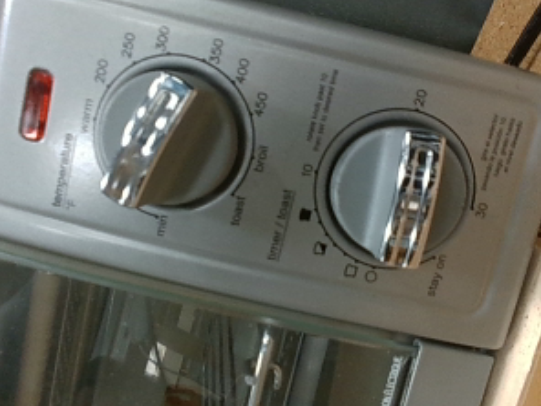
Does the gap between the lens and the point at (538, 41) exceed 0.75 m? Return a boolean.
False
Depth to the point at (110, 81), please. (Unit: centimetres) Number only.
15.0
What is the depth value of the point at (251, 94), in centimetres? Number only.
14.6
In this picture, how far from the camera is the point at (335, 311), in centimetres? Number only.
15.6
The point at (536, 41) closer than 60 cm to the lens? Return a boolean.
True
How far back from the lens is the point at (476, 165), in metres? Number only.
0.149
